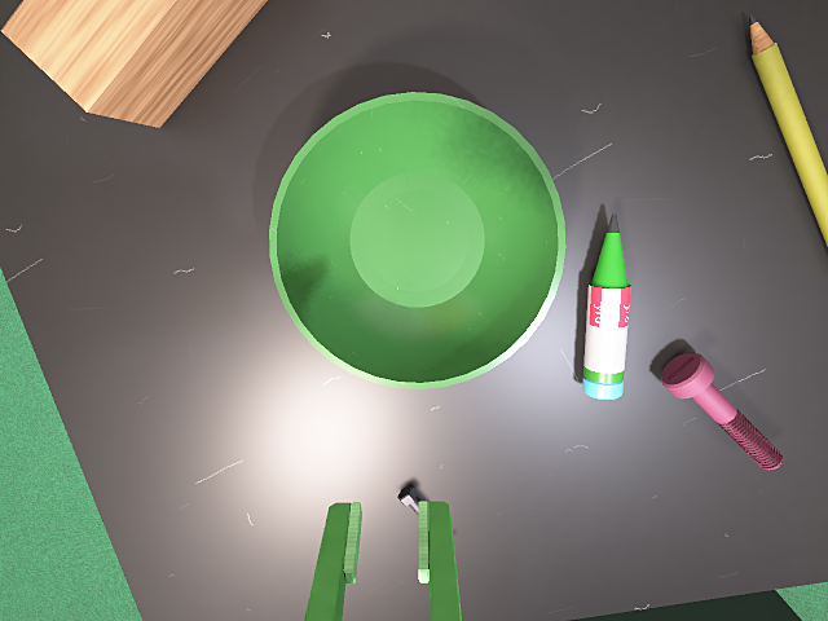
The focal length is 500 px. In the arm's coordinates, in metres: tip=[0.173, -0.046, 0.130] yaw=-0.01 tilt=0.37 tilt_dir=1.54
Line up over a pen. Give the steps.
Pen: at (791, 122)
Spot straight below the gripper: (402, 368)
Offset right in the picture ≈ 0.174 m
Offset up in the picture ≈ 0.103 m
Picture right, in the arm's axes = (cos(yaw), sin(yaw)) = (cos(-0.01), sin(-0.01)) = (1.000, -0.010)
Picture up, in the arm's axes = (-sin(yaw), cos(yaw)) = (0.010, 1.000)
Move = offset right × picture right + offset up × picture up = 0.174 × (1.000, -0.010) + 0.103 × (0.010, 1.000) = (0.175, 0.101) m
New position = tip + move = (0.173, -0.046) + (0.175, 0.101) = (0.348, 0.055) m
Length of the move = √(0.175² + 0.101²) = 0.202 m
Lined up before moving (within 0.02 m)? 0.202 ≥ 0.02, so no
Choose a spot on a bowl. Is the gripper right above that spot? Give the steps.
Bowl: at (417, 241)
Spot straight below the gripper: (402, 368)
Offset right in the picture ≈ 0.008 m
Offset up in the picture ≈ 0.055 m
Picture right, in the arm's axes = (cos(yaw), sin(yaw)) = (cos(-0.01), sin(-0.01)) = (1.000, -0.010)
Picture up, in the arm's axes = (-sin(yaw), cos(yaw)) = (0.010, 1.000)
Move = offset right × picture right + offset up × picture up = 0.008 × (1.000, -0.010) + 0.055 × (0.010, 1.000) = (0.009, 0.055) m
New position = tip + move = (0.173, -0.046) + (0.009, 0.055) = (0.182, 0.009) m
Length of the move = √(0.009² + 0.055²) = 0.056 m
Lined up (within 0.02 m)? 0.056 ≥ 0.02, so no
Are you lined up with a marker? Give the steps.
Marker: at (607, 321)
Spot straight below the gripper: (402, 368)
Offset right in the picture ≈ 0.096 m
Offset up in the picture ≈ 0.017 m
Picture right, in the arm's axes = (cos(yaw), sin(yaw)) = (cos(-0.01), sin(-0.01)) = (1.000, -0.010)
Picture up, in the arm's axes = (-sin(yaw), cos(yaw)) = (0.010, 1.000)
Move = offset right × picture right + offset up × picture up = 0.096 × (1.000, -0.010) + 0.017 × (0.010, 1.000) = (0.096, 0.016) m
New position = tip + move = (0.173, -0.046) + (0.096, 0.016) = (0.269, -0.030) m
Length of the move = √(0.096² + 0.016²) = 0.097 m
Lined up (within 0.02 m)? 0.097 ≥ 0.02, so no
